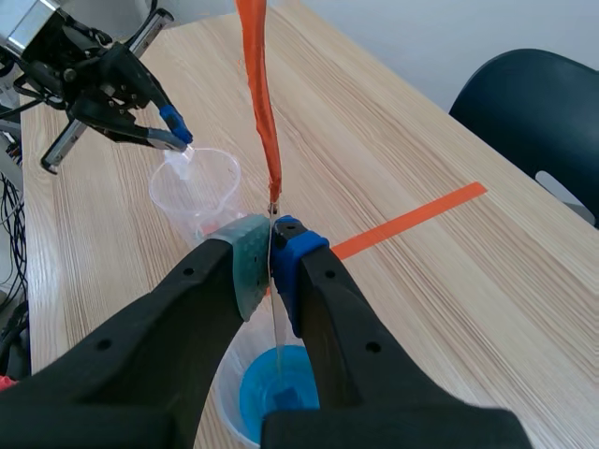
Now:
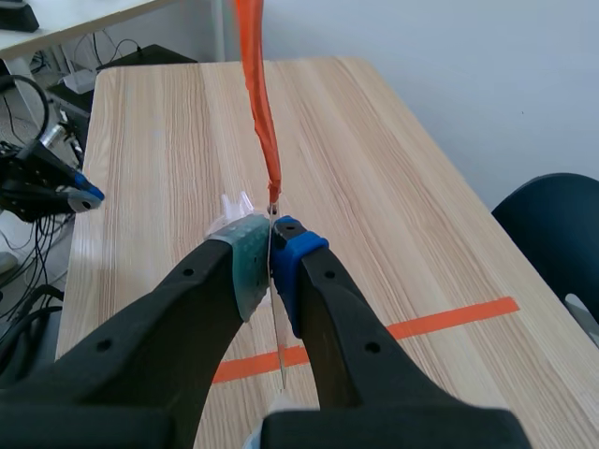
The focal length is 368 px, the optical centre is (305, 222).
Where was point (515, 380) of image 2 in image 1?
[493, 255]
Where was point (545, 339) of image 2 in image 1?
[517, 212]
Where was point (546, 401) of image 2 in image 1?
[526, 267]
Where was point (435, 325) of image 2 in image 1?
[406, 223]
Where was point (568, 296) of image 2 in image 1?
[538, 173]
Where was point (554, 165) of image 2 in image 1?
hidden
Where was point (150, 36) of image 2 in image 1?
hidden
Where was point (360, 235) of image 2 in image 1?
[316, 159]
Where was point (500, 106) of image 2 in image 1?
[441, 15]
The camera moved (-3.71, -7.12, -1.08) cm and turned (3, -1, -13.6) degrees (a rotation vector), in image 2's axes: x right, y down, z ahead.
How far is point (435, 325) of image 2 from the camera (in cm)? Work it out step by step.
In image 1: (406, 223)
Lens distortion: small
Corrected for the turn = (406, 223) rotated by (-3, 1, 13.6) degrees = (408, 267)
Shift in y = 267 - 325 = -58 px
Pixels from centre = 267 - 222 = 45 px
Depth = (focal length * move down - pixels from centre * move ahead) / shift = (368 * (-7.12) - 45 * (-1.08)) / (-58) = (-2620.16 - (-48.6)) / (-58) = -2571.56 / (-58) = 44.3 cm
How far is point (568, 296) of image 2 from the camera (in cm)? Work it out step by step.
In image 1: (538, 173)
Lens distortion: small
Corrected for the turn = (538, 173) rotated by (-3, 1, 13.6) degrees = (549, 249)
Shift in y = 249 - 296 = -47 px
Pixels from centre = 249 - 222 = 27 px
Depth = (focal length * move down - pixels from centre * move ahead) / shift = (368 * (-7.12) - 27 * (-1.08)) / (-47) = (-2620.16 - (-29.16)) / (-47) = -2591 / (-47) = 55.1 cm
